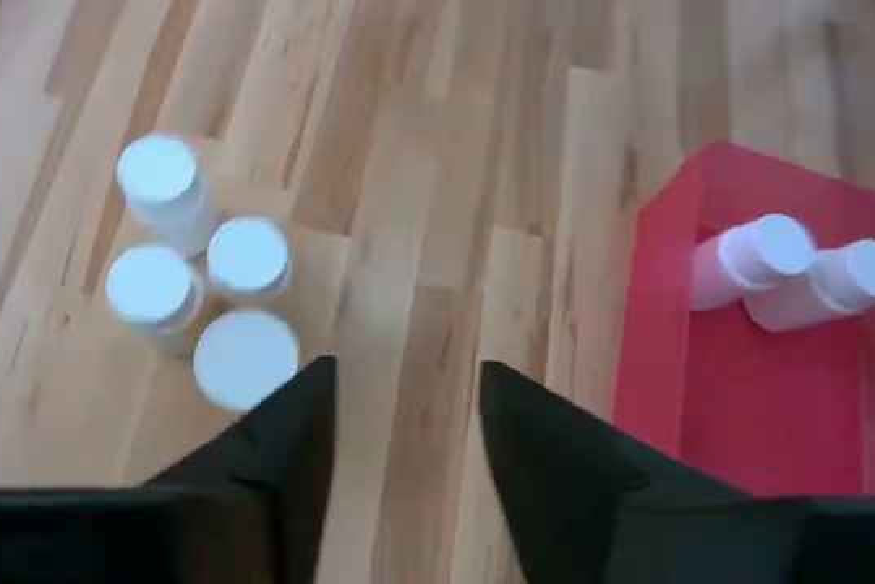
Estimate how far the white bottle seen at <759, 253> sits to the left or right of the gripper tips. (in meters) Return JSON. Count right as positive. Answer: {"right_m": 0.202}
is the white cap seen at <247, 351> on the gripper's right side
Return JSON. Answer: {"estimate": false}
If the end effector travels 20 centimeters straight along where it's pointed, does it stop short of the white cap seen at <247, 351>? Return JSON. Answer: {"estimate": false}
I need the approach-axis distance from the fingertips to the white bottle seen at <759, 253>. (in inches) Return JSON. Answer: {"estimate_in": 7.0}
